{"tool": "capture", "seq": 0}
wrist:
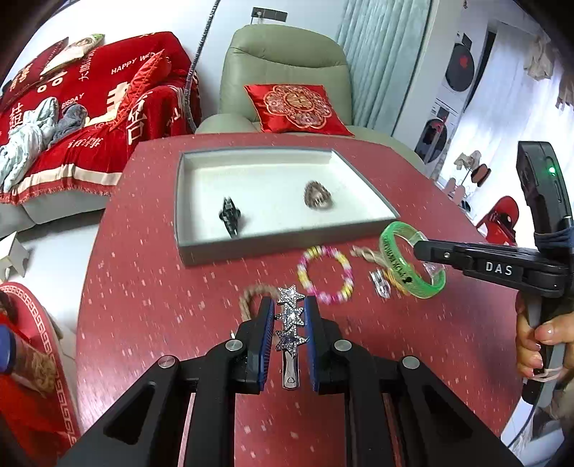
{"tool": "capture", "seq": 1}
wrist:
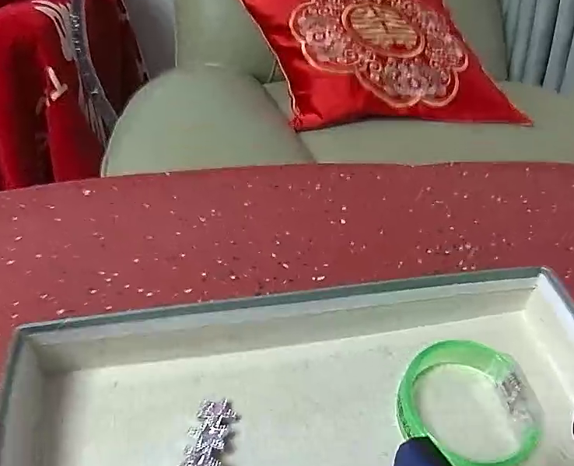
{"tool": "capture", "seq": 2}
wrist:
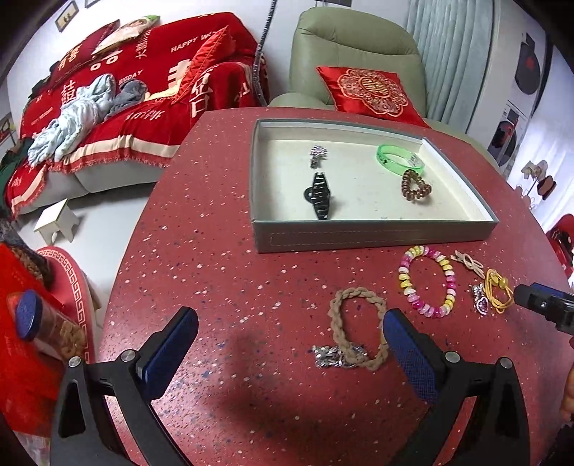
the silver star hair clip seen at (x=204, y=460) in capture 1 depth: 7 in.
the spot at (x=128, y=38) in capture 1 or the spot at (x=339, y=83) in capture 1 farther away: The spot at (x=128, y=38) in capture 1.
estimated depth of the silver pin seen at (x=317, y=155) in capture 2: 11 in.
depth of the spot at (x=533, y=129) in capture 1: 29 in.
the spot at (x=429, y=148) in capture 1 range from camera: 25 in.
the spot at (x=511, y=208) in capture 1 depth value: 15 in.
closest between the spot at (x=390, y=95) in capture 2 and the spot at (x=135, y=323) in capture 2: The spot at (x=135, y=323) in capture 2.
